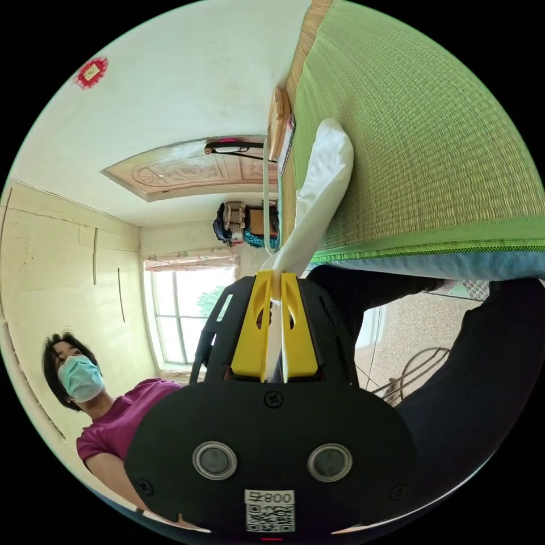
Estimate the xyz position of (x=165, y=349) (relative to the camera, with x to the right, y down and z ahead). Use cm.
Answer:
(-279.1, 183.7, 324.9)

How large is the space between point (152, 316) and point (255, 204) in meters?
3.347

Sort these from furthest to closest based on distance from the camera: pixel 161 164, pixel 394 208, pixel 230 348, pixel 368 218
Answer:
pixel 161 164, pixel 368 218, pixel 394 208, pixel 230 348

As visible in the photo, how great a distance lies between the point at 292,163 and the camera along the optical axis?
2.042 feet

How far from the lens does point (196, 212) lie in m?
2.404

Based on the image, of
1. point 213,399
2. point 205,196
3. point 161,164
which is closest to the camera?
point 213,399

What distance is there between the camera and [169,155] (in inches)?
40.30

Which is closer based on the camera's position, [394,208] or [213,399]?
[213,399]

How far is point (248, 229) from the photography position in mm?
2279

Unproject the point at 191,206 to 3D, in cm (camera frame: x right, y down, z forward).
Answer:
(-132.4, -111.9, 218.5)

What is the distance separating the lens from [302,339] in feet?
0.236

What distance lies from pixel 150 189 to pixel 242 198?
1340mm

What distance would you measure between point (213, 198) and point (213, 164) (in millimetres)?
699

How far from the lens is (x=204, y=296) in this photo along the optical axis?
10.315 ft

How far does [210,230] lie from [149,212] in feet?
3.887

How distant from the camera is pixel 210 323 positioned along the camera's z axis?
3.00 inches

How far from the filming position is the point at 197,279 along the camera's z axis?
10.121 feet

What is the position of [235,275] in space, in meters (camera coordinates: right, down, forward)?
(-0.747, -0.050, 2.971)

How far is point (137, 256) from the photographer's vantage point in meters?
2.629

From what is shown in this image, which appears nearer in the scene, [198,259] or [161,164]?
[161,164]

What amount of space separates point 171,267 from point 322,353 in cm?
346.2

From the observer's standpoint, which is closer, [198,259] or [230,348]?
[230,348]

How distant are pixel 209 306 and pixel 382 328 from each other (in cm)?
313.5
